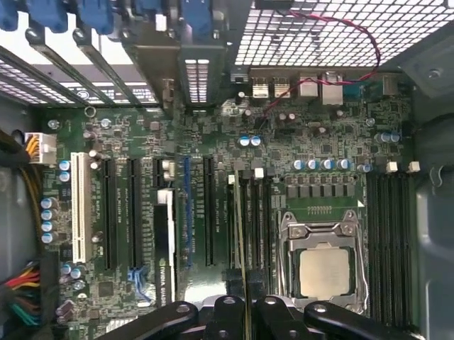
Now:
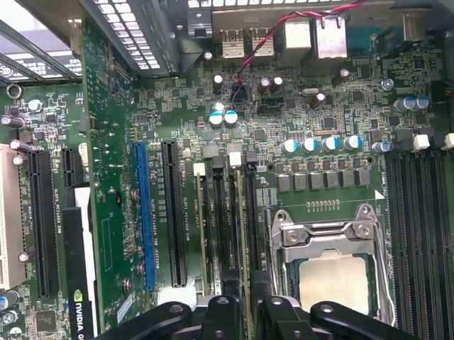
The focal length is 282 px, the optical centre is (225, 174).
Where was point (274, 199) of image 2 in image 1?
[283, 203]
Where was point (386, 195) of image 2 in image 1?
[366, 204]
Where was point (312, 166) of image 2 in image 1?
[313, 180]
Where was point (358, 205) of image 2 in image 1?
[345, 210]
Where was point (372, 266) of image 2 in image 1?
[353, 256]
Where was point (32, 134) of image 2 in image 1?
[102, 145]
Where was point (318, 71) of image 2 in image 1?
[321, 110]
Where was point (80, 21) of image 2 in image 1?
[173, 80]
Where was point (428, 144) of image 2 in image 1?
[396, 169]
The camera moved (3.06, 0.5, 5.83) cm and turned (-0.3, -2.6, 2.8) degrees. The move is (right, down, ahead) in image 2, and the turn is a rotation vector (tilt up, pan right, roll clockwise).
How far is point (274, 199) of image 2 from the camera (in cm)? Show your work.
Same point in image 1: (283, 203)
Lens distortion: small
With the camera's turn undone = (283, 203) rotated by (0.3, 2.6, -2.8) degrees = (298, 199)
Shift in x = 298 - 274 = 24 px
Pixels from centre = 298 - 225 = 73 px
Depth = (focal length · move right - pixels from centre · move ahead) / shift = (282 · 3.06 - 73 · 5.83) / 24 = (862.92 - 425.59) / 24 = 437.33 / 24 = 18.2 cm
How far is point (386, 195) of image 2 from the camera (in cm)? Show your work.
Same point in image 1: (366, 204)
Lens distortion: small
With the camera's turn undone = (366, 204) rotated by (0.3, 2.6, -2.8) degrees = (384, 196)
Shift in x = 384 - 386 = -2 px, too small to triangulate
Depth ≈ 18.4 cm
